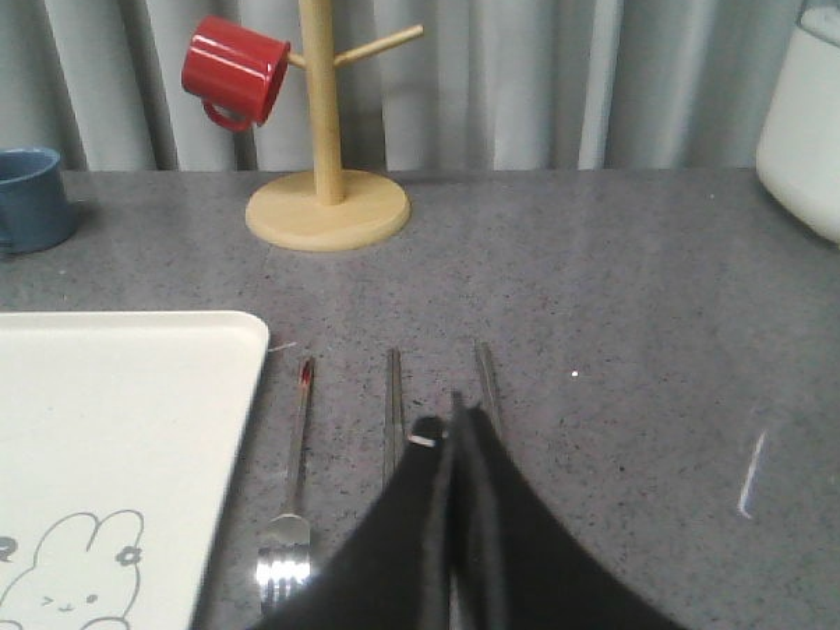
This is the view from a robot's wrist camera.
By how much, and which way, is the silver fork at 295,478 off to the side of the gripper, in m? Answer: Probably 0.084m left.
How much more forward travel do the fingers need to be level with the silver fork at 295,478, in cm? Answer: 21.3cm in the pointing direction.
